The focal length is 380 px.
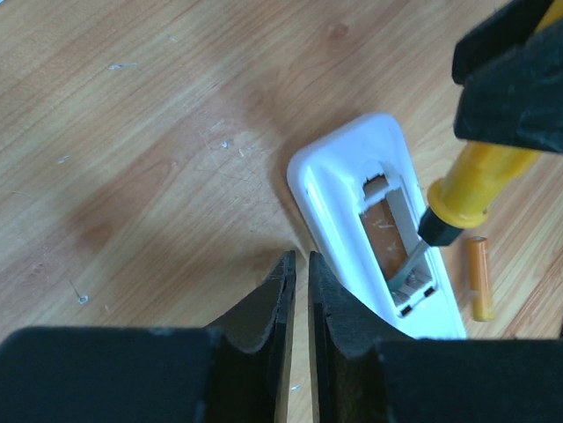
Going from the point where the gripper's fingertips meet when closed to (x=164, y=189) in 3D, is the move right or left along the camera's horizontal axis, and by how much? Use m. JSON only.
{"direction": "left", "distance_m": 0.047}

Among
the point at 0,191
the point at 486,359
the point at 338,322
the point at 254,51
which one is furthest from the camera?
the point at 254,51

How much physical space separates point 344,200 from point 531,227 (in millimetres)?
146

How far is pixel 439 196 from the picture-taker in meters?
0.107

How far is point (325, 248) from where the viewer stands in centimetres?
14.2

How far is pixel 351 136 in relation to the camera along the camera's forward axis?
137 mm

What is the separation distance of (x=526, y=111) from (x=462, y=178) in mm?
27

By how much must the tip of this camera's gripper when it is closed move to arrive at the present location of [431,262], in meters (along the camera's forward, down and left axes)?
(0.007, 0.003, -0.055)

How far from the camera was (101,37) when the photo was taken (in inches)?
4.63

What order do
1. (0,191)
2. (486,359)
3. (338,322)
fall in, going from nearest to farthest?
1. (486,359)
2. (338,322)
3. (0,191)

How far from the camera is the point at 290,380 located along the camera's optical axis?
162mm

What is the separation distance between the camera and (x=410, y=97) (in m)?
0.166

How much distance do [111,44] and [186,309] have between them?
9.1 centimetres

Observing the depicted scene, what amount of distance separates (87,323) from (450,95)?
0.580 ft

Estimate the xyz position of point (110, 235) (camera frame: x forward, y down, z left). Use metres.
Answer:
(0.126, 0.008, 0.055)

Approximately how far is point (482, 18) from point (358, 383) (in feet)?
0.636

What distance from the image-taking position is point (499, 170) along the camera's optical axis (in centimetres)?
8.6

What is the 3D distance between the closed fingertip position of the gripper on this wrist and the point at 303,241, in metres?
0.009

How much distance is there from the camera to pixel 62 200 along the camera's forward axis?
0.120 m

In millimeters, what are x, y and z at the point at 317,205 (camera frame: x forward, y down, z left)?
(136, -2, -13)

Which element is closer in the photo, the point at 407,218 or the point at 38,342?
the point at 38,342

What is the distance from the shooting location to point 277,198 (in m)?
0.148

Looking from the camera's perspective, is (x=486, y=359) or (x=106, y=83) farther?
(x=106, y=83)

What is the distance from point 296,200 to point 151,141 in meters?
0.055

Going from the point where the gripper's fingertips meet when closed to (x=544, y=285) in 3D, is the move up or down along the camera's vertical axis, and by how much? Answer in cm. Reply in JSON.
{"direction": "down", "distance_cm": 2.7}

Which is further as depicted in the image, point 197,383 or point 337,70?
point 337,70

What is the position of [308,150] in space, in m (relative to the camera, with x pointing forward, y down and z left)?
(0.138, -0.022, -0.010)
